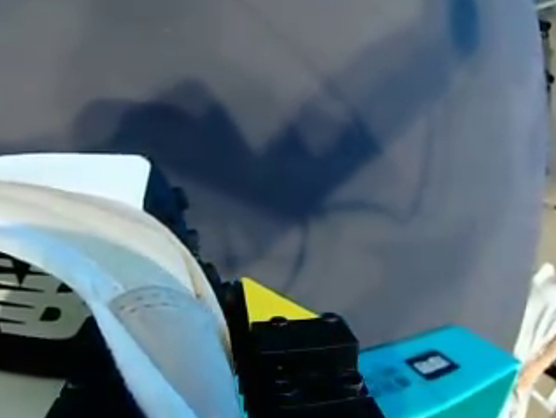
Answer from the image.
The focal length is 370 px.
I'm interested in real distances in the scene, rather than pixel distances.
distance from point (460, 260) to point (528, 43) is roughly 384 mm
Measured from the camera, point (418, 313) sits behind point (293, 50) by 116 mm.
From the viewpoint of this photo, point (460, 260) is 480 mm away.
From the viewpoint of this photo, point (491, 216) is 493 mm away.
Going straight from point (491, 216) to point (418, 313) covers 179 mm.
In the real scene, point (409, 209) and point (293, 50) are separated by 230 mm, point to point.
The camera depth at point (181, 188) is 336 mm.
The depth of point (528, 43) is 490 mm.
